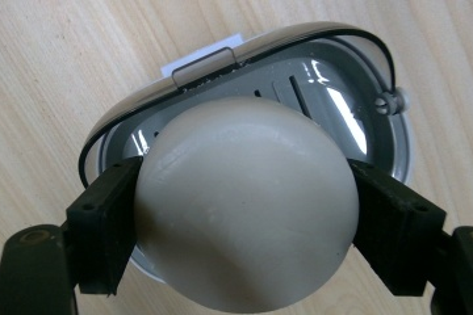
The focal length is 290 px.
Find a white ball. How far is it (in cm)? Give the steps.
Position in the image: (247, 200)
Edge pixels: (135, 204), (358, 204)
Size in the image = 358 - 135 = 223 px
True size: about 6.1 cm
Depth = focal length * true size / size in the image = 290 * 6.1 / 223 = 7.9 cm
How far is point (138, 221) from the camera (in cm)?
8.1
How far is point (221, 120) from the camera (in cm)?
7.2
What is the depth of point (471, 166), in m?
0.165
